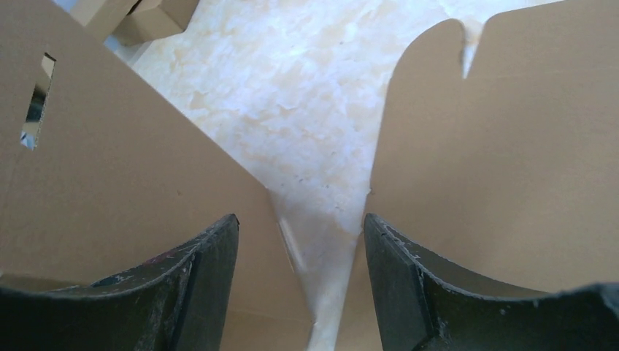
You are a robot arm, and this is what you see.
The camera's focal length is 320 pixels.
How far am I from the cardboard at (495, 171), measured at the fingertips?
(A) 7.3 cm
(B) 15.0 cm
(B) 15.0 cm
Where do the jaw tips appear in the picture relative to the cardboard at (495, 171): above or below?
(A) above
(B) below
(B) below
